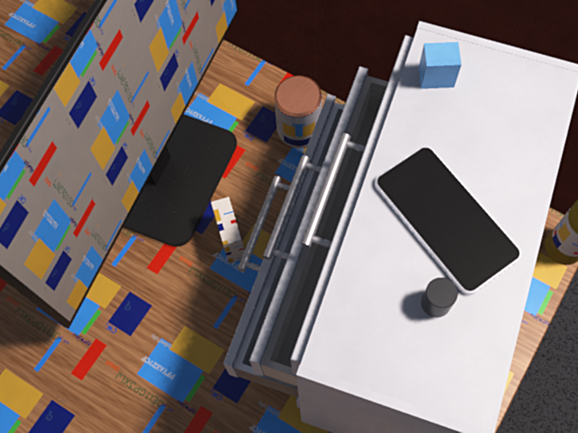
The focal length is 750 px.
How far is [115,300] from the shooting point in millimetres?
1150

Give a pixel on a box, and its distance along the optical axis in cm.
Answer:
(228, 229), 109.8 cm

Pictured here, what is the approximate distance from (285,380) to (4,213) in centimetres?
37.0

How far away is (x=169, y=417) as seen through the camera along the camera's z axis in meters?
1.082

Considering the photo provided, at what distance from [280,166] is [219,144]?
10.7cm

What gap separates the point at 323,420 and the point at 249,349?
0.445ft

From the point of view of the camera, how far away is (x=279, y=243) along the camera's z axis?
0.987 m

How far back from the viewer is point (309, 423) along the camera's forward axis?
1.059 m

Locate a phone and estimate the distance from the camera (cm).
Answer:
(447, 220), 77.5 cm

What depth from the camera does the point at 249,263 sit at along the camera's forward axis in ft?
3.325

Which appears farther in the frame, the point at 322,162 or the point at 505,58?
the point at 322,162

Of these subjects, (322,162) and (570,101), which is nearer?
(570,101)

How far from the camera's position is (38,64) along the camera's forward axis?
1317mm

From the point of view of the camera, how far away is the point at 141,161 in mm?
1090

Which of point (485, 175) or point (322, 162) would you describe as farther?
point (322, 162)

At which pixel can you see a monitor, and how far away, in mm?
(103, 152), 962 mm

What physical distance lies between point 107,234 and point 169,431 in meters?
0.298

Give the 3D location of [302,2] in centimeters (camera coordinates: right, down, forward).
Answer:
(3.0, -47.5, 165.2)

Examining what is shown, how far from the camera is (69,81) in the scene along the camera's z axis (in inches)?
32.21

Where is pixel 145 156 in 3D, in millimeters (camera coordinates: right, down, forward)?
(-210, -88, 1100)

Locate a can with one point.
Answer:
(297, 109)
